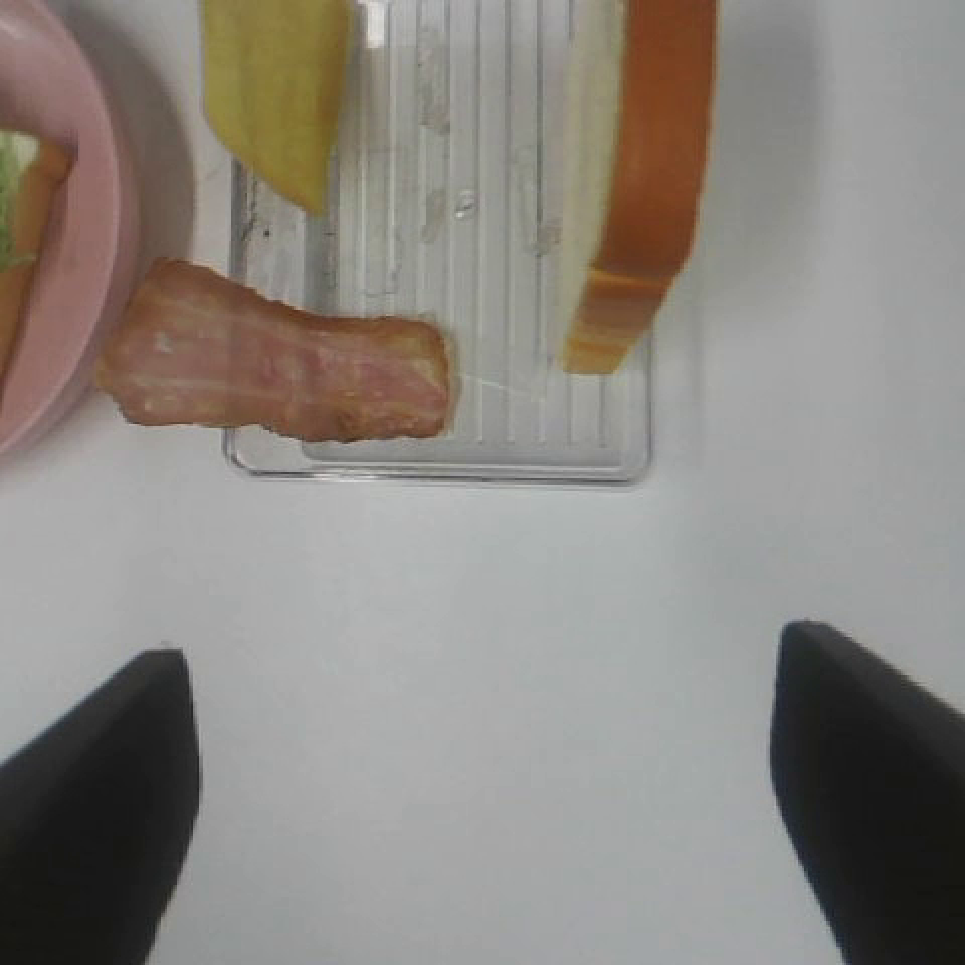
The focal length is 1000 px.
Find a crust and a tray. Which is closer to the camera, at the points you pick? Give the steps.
Crust: pixel (670, 49), depth ≈ 21.4 cm
Tray: pixel (437, 230), depth ≈ 35.1 cm
Comparison: 21.4 < 35.1
Closer: crust
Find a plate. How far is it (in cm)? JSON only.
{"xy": [9, 55], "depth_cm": 37.2}
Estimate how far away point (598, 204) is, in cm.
23.9
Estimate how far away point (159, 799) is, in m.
0.11
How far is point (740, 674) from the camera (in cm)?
32.5
